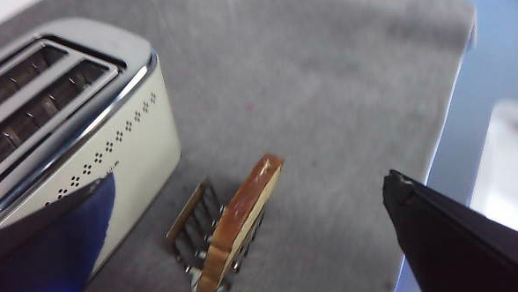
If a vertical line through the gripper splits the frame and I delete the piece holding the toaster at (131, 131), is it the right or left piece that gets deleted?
left
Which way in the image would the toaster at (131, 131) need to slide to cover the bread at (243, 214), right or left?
right
